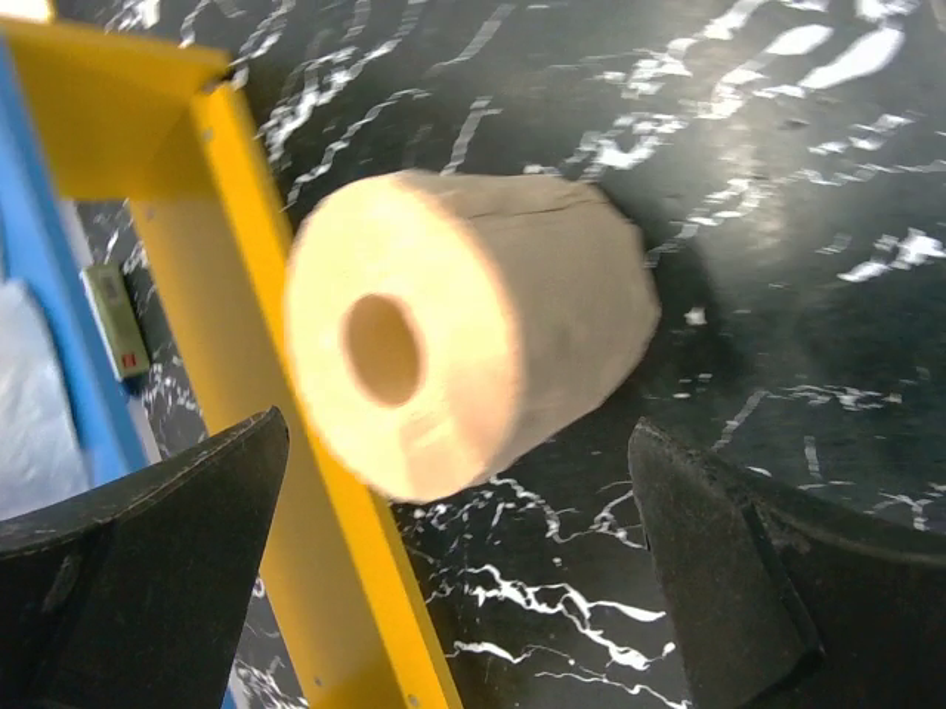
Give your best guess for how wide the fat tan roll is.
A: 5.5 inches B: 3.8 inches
B: 3.8 inches
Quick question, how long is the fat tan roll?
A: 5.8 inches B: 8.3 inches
A: 5.8 inches
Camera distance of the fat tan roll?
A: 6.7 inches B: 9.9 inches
A: 6.7 inches
